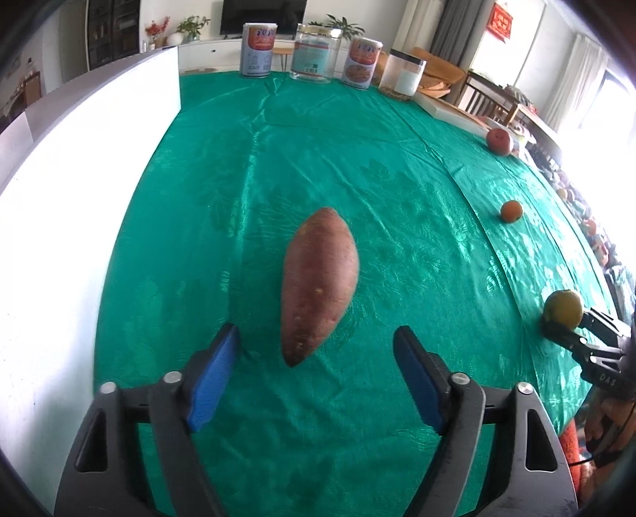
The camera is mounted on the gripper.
What width must the gripper clear to close on the brown sweet potato?
Answer: about 3.6 cm
Depth-wise, which is further back, the green tablecloth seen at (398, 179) or the brown sweet potato?
Answer: the green tablecloth
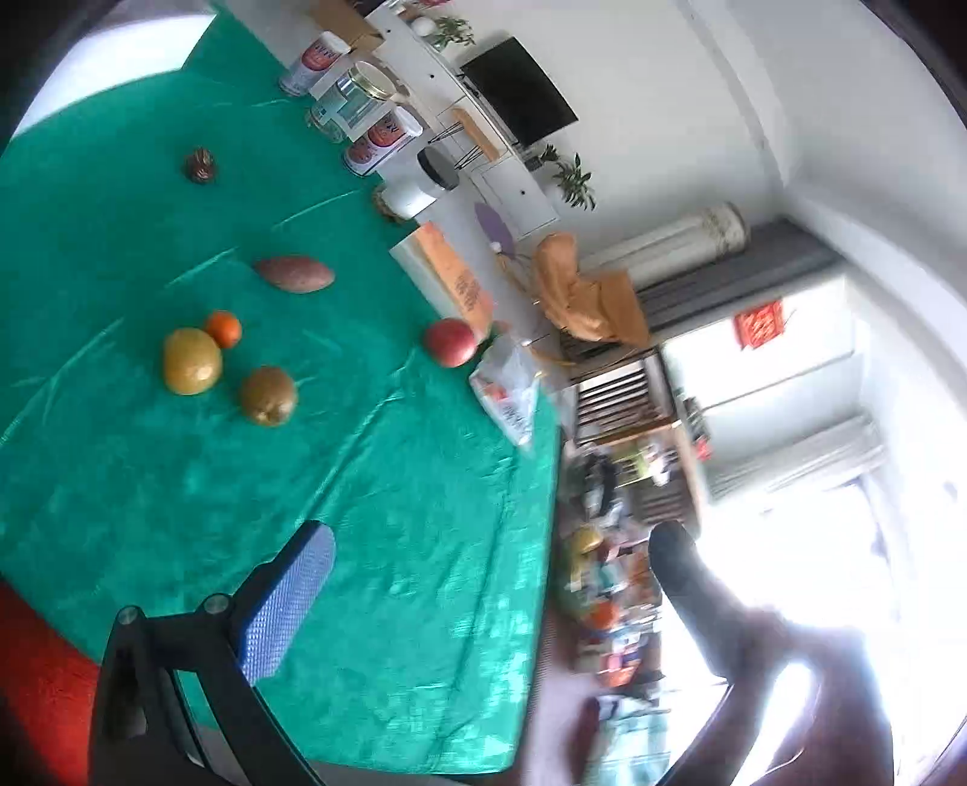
What width must the gripper clear to close on the apple?
Answer: about 6.7 cm
Depth-wise, which is further back, the apple or the plastic bag?
Answer: the plastic bag
